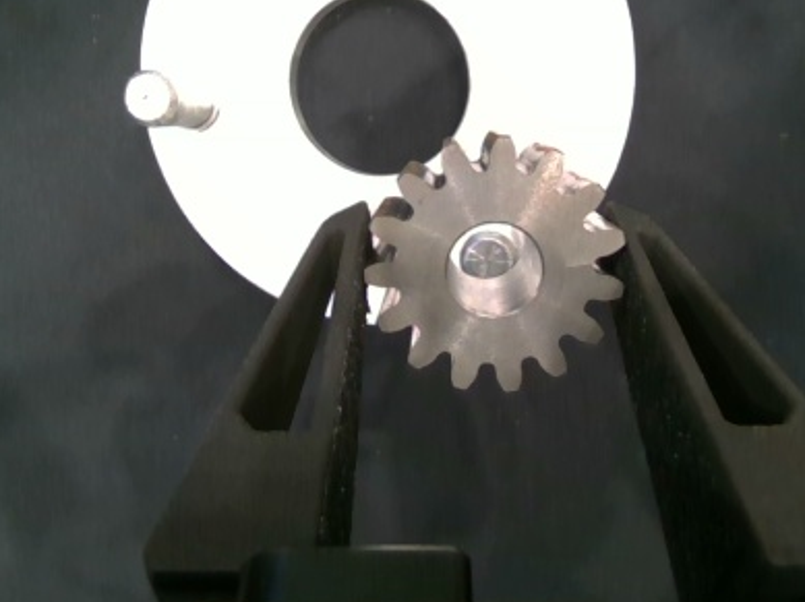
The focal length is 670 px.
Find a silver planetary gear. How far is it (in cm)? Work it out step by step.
Location: (493, 236)
Edges: (490, 364), (501, 135)
Size in the image = √((501 - 490)² + (364 - 135)²) = 229 px
Real size ≈ 3.7 cm
Distance = focal length · real size / size in the image = 670 · 3.7 / 229 = 10.8 cm
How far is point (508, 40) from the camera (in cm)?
18.0
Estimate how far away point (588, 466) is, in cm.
20.7
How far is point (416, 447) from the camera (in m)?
0.21
